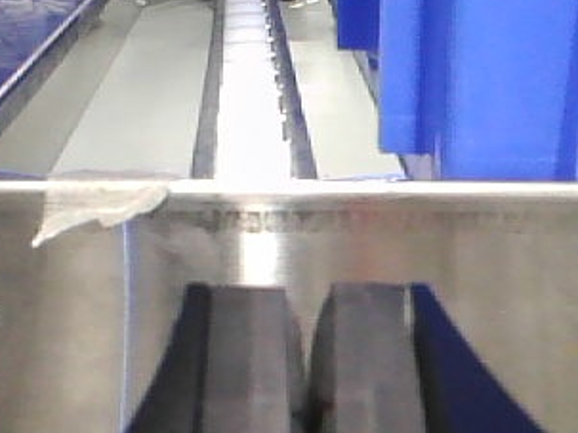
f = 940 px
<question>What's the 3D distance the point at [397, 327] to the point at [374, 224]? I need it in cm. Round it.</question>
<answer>10 cm</answer>
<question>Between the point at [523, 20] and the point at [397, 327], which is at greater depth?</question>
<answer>the point at [523, 20]</answer>
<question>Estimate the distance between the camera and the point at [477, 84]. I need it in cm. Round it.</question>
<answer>21 cm</answer>
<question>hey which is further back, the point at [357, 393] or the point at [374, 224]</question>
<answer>the point at [374, 224]</answer>
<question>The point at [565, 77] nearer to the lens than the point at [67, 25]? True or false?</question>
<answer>true</answer>
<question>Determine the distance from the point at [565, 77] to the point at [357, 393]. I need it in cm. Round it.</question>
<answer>13 cm</answer>
